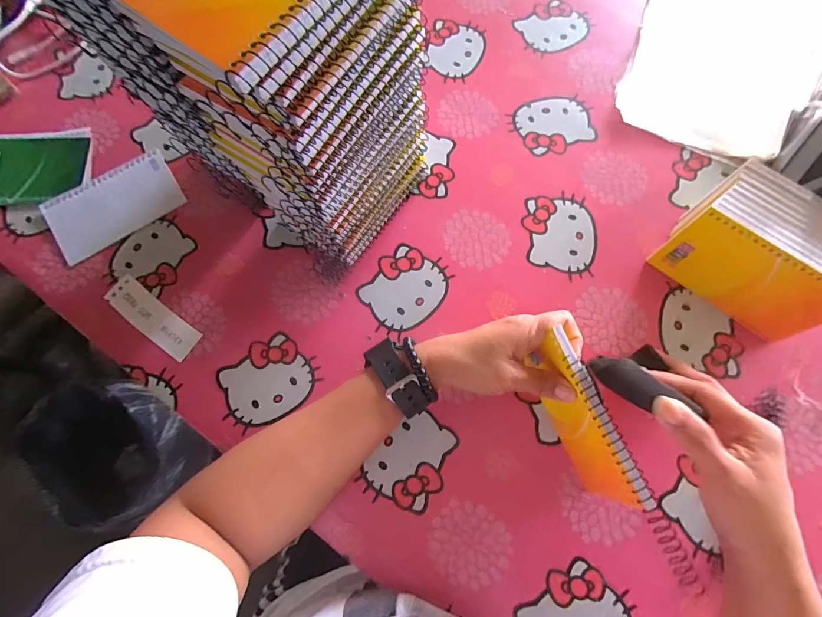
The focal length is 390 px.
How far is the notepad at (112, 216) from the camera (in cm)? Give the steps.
Edges: (53, 237), (174, 176)
Physical size ≈ 14.2 cm
Size in pixels = √((174 - 53)² + (237 - 176)²) = 136 px
Depth = focal length · physical size / size in pixels = 390 · 14.2 / 136 = 40.7 cm
